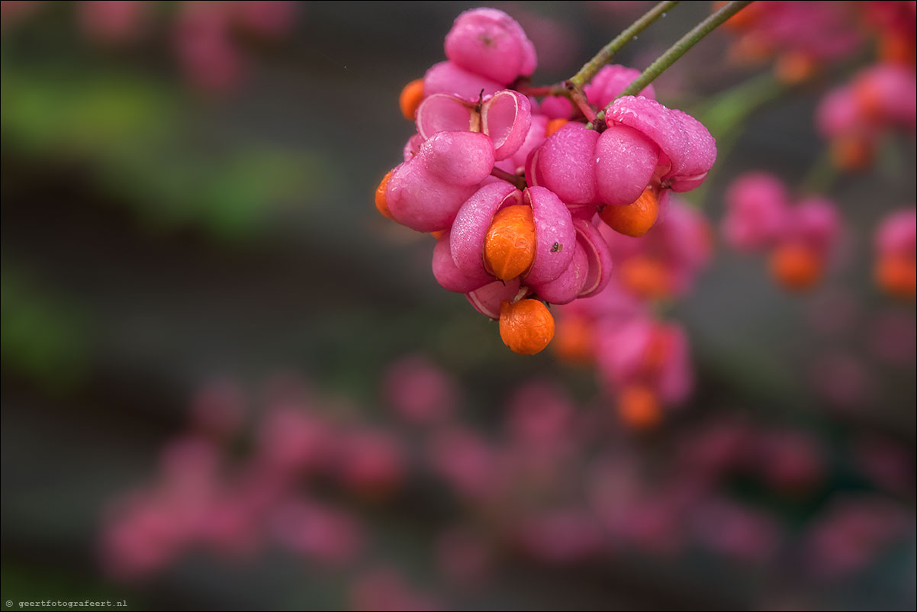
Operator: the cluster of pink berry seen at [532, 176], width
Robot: 2.7 cm
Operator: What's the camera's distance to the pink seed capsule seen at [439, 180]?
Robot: 8.5 cm
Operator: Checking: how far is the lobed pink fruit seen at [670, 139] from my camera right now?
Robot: 8.4 cm
